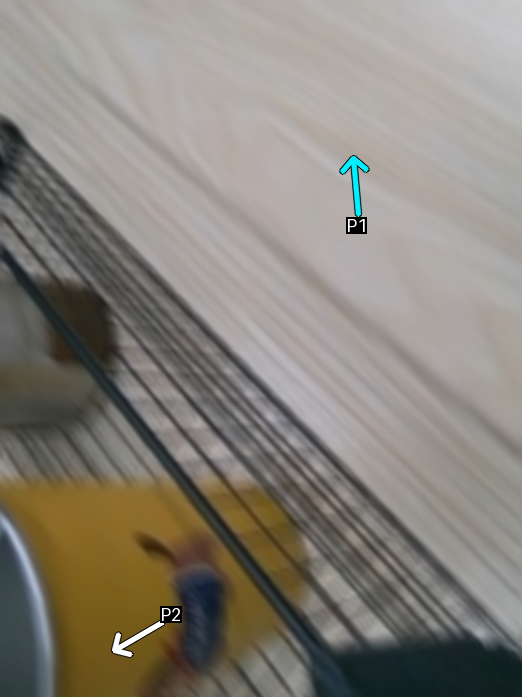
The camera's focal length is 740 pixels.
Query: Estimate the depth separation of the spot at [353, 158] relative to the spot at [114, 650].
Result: Roughly 2.9 in
